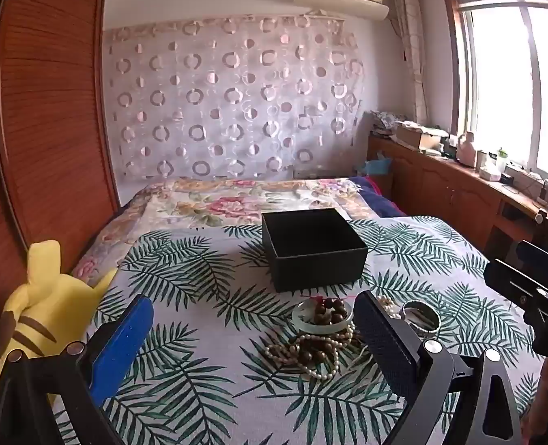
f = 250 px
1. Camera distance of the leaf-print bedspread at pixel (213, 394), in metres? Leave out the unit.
0.189
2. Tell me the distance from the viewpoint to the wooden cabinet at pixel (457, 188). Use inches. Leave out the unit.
49.0
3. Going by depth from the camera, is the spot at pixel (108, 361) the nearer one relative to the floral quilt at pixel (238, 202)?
Yes.
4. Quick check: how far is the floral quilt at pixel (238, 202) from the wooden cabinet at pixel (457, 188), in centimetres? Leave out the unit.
135.0
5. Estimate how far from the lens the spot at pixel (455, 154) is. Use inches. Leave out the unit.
58.6
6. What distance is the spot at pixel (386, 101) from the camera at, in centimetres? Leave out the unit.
207.1
